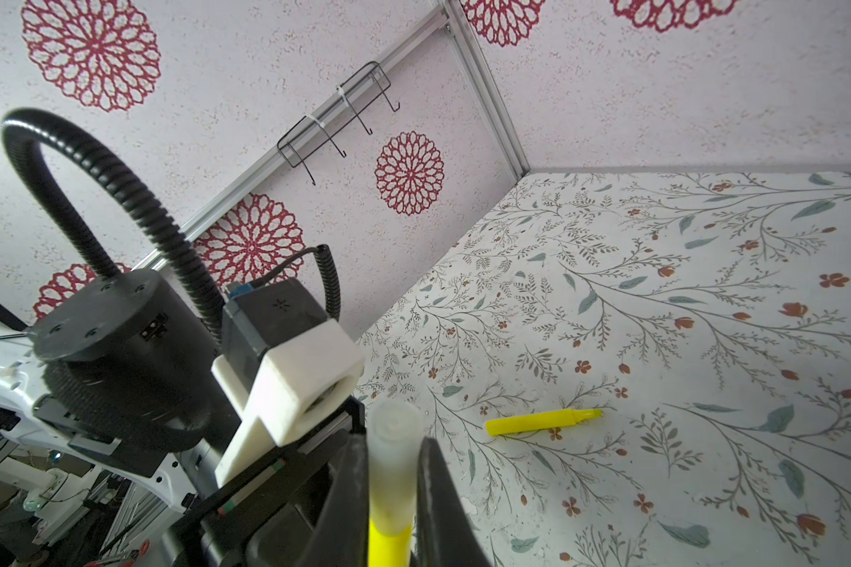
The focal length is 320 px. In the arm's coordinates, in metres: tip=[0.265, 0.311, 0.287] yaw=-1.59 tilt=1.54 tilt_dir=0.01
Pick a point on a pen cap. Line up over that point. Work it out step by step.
Pen cap: at (395, 418)
Going straight down, the gripper lands at: (395, 458)
Gap right in the picture ≈ 0.010 m
Gap up in the picture ≈ -0.001 m
Picture right, in the arm's axes = (cos(yaw), sin(yaw)) = (cos(-1.59), sin(-1.59)) = (-0.019, -1.000)
Picture up, in the arm's axes = (-sin(yaw), cos(yaw)) = (1.000, -0.019)
Move = gap right * picture right + gap up * picture up = 0.010 * (-0.019, -1.000) + (-0.001) * (1.000, -0.019) = (-0.001, -0.010) m
Target = tip + move = (0.265, 0.311) + (-0.001, -0.010) = (0.264, 0.301) m
Distance to move = sqrt((-0.001)^2 + (-0.010)^2) = 0.010 m
Lined up before the move (within 0.02 m)? 0.010 < 0.02, so yes
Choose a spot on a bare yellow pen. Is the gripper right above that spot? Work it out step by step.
Bare yellow pen: at (562, 418)
Going straight down, the gripper lands at: (395, 458)
Gap right in the picture ≈ 0.034 m
Gap up in the picture ≈ 0.167 m
Picture right, in the arm's axes = (cos(yaw), sin(yaw)) = (cos(-1.59), sin(-1.59)) = (-0.019, -1.000)
Picture up, in the arm's axes = (-sin(yaw), cos(yaw)) = (1.000, -0.019)
Move = gap right * picture right + gap up * picture up = 0.034 * (-0.019, -1.000) + 0.167 * (1.000, -0.019) = (0.166, -0.037) m
Target = tip + move = (0.265, 0.311) + (0.166, -0.037) = (0.431, 0.274) m
Distance to move = sqrt(0.166^2 + (-0.037)^2) = 0.170 m
Lined up (within 0.02 m)? 0.170 >= 0.02, so no
